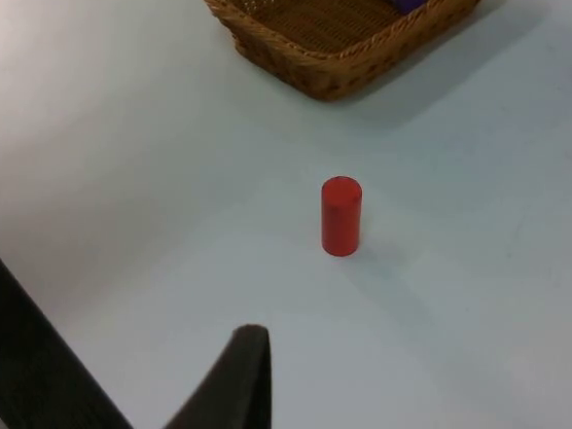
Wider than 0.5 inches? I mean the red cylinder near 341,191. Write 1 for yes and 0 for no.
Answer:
1
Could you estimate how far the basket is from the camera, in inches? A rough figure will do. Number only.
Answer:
27
